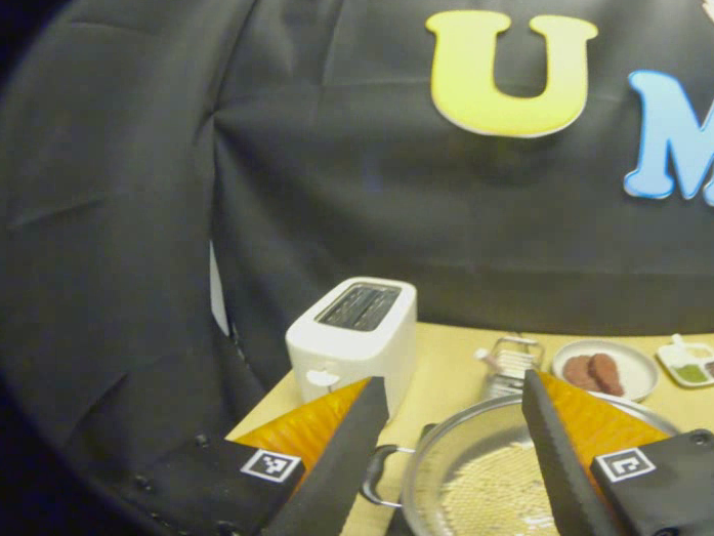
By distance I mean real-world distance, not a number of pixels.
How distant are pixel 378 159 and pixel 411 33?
32.1cm

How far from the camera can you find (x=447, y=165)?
22.91 inches

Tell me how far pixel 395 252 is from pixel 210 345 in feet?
1.800

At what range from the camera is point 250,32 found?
1.950 feet

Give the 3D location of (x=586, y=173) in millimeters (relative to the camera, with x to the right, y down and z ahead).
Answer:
(428, -204, 484)

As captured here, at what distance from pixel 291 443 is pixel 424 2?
0.807 m

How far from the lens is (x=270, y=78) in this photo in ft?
2.073

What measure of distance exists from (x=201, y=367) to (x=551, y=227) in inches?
35.03

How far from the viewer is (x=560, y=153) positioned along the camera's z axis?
0.490 meters

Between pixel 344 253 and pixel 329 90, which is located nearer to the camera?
pixel 329 90

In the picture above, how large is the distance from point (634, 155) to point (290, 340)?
710 mm

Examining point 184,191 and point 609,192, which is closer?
point 609,192

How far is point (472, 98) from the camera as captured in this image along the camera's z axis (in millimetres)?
515

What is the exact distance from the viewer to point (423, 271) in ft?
2.267

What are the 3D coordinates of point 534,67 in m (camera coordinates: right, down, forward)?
(0.314, -0.446, 0.450)

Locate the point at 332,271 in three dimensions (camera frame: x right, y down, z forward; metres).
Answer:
(-0.059, 0.009, 0.777)

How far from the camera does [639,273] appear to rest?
1.631 ft

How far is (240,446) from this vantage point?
0.275 ft

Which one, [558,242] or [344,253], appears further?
[344,253]

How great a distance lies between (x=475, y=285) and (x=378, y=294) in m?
0.256

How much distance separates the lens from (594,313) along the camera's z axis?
0.573 metres
